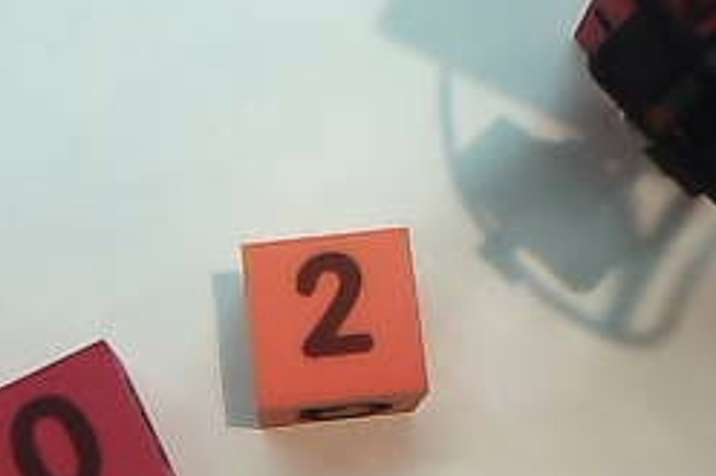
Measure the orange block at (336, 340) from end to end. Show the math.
Physical size ≈ 5.4 cm
Endpoints: (324, 237), (345, 415)
Size in pixels = √((345 − 324)² + (415 − 237)²) = 179 px
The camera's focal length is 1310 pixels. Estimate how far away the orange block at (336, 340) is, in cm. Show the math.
Distance = focal length × physical size / size in pixels = 1310 × 5.4 / 179 = 39.5 cm
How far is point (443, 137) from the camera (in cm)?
46.1
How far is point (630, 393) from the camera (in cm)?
43.8
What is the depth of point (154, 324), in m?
0.438
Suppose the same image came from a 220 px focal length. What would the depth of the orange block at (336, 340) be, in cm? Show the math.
Distance = focal length × physical size / size in pixels = 220 × 5.4 / 179 = 6.6 cm
